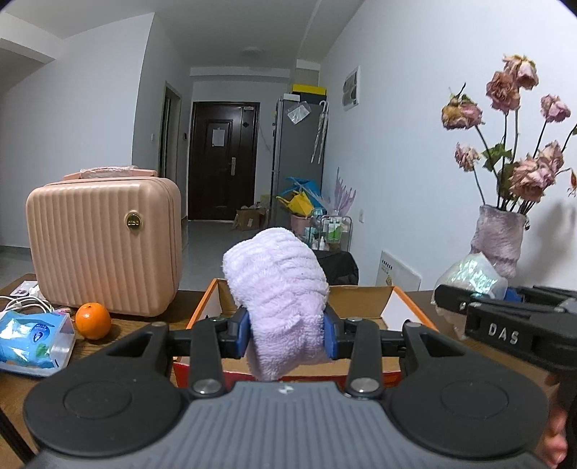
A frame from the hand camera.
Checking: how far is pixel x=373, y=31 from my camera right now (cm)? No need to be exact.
The camera is 147 cm from pixel x=373, y=31.
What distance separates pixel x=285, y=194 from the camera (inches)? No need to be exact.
Looks like 109 in.
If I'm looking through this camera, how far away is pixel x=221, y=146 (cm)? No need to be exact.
The camera is 439 cm from pixel x=221, y=146.
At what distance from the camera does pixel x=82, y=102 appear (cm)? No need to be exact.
Approximately 192 cm.
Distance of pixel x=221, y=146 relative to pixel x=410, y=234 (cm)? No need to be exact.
roughly 394 cm
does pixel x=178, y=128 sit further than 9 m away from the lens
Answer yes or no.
No.
